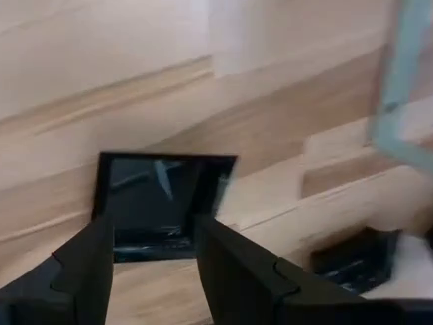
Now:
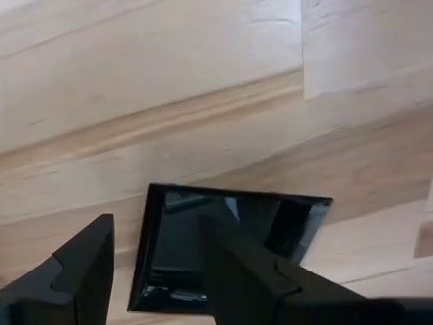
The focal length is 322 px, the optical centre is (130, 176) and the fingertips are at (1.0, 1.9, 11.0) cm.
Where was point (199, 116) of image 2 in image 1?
[132, 96]
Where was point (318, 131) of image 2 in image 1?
[226, 104]
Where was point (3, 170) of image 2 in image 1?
out of view
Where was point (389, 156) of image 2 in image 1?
[277, 122]
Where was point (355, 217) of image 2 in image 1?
[256, 171]
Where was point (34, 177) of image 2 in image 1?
out of view
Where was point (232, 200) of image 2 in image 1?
[162, 167]
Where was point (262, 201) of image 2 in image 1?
[187, 162]
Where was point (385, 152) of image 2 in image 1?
[274, 119]
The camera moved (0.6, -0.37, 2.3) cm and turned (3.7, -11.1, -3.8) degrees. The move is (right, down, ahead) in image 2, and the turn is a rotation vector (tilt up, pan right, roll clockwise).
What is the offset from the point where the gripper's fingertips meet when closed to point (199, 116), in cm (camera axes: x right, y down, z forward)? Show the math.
Same point in image 1: (132, 96)
Lens distortion: small
Without the rotation = (132, 96) rotated by (-3.7, 11.1, 3.8) degrees = (199, 119)
Parallax in y = 119 - 116 = 3 px, too small to triangulate
Depth ~ 10.8 cm
Right of the camera = (x - centre x) * depth / focal length = (199 - 130) * 10.8 / 322 = 2.3 cm
Down from the camera = (y - centre y) * depth / focal length = (116 - 176) * 10.8 / 322 = -2.0 cm
From the fingertips = (right, down, depth) - fingertips = (2.3, -2.0, 10.8) - (1.0, 1.9, 11.0) = (1.3, -3.9, -0.2) cm
Between the fingers? no
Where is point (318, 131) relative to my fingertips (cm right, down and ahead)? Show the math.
Same point in image 1: (226, 104)
Lens distortion: small, but there's too little parallax to triangulate reliably
Depth ~ 11.2 cm
Right of the camera = (x - centre x) * depth / focal length = (318 - 130) * 11.2 / 322 = 6.5 cm
Down from the camera = (y - centre y) * depth / focal length = (131 - 176) * 11.2 / 322 = -1.6 cm
From the fingertips = (right, down, depth) - fingertips = (6.5, -1.6, 11.2) - (1.0, 1.9, 11.0) = (5.5, -3.5, 0.2) cm
Between the fingers? no
